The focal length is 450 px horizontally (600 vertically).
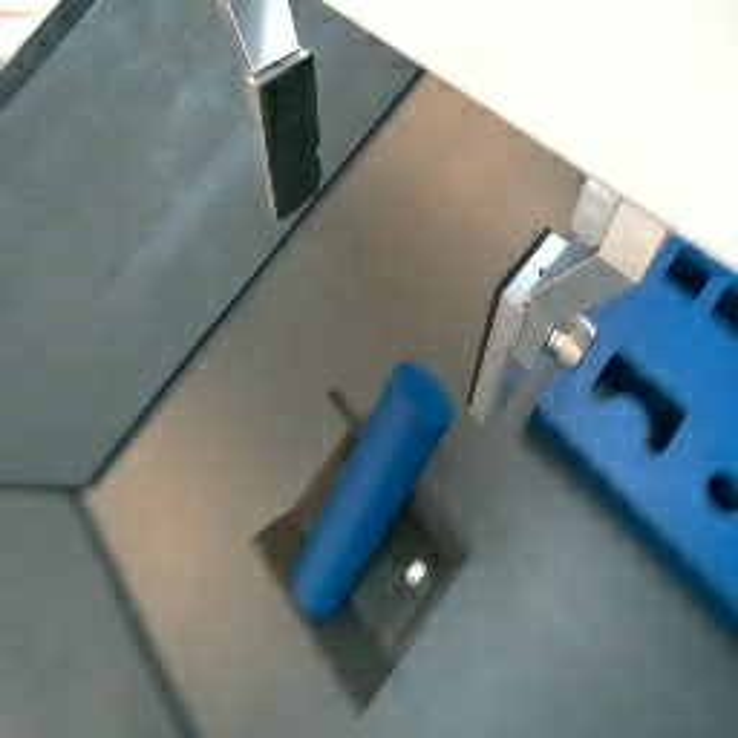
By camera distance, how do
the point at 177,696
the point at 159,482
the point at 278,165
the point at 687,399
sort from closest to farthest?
the point at 278,165 < the point at 687,399 < the point at 177,696 < the point at 159,482

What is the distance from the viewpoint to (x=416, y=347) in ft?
1.255

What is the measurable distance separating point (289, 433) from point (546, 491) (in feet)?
0.685

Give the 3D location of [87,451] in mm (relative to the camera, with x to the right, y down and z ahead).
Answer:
(-252, 57, 412)

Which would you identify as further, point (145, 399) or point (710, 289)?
point (145, 399)

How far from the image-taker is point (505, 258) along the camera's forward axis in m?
0.383

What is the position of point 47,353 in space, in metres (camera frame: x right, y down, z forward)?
(-0.272, -0.010, 0.388)

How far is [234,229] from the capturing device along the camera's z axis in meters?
0.414

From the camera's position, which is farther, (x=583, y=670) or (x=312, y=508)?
(x=312, y=508)

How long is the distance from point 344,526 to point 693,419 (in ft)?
0.735

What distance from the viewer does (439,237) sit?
40.1 centimetres

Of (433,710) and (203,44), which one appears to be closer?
(433,710)

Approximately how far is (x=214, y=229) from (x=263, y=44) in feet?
0.964

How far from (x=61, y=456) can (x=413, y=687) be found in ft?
1.117

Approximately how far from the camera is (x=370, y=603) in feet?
1.104

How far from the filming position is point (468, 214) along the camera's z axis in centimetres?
40.0

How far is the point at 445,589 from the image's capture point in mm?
327

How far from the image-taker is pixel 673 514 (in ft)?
0.884

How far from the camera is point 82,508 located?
41.6 cm

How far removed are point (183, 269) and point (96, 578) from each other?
21.6 centimetres

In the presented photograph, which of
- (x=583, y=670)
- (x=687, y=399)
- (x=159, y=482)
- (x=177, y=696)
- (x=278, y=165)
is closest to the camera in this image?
(x=278, y=165)

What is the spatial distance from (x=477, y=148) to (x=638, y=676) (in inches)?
13.25

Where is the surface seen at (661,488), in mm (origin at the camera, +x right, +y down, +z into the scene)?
(185, 55, 274)
